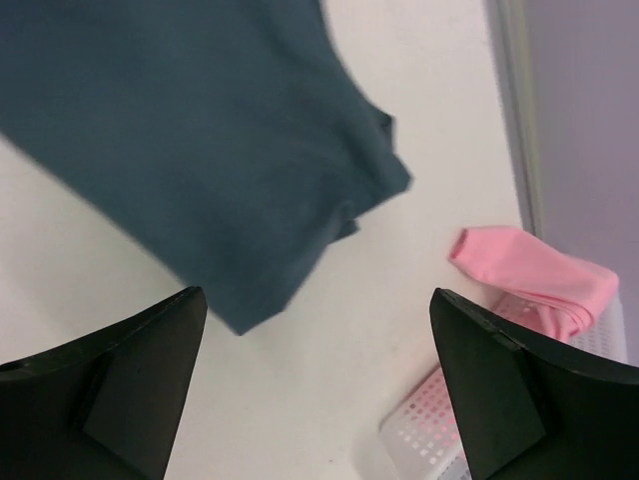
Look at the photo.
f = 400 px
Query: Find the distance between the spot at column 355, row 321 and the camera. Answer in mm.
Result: 406
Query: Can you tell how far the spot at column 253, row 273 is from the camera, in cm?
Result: 29.3
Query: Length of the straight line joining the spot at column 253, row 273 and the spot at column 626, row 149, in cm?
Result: 40.3
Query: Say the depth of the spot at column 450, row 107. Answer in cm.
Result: 39.9
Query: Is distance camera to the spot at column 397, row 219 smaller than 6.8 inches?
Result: No
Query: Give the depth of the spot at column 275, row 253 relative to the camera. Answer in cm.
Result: 29.6
